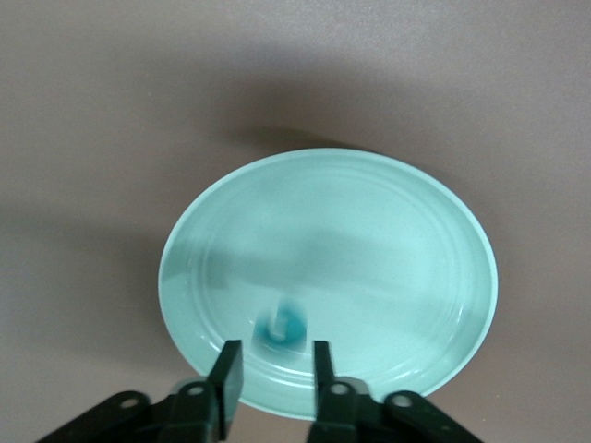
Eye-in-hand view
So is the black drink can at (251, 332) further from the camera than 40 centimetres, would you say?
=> Black drink can not visible.
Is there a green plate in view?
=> Yes.
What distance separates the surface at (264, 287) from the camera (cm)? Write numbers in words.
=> Twenty-three centimetres.
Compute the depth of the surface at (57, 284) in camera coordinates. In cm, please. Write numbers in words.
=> Twenty-four centimetres.
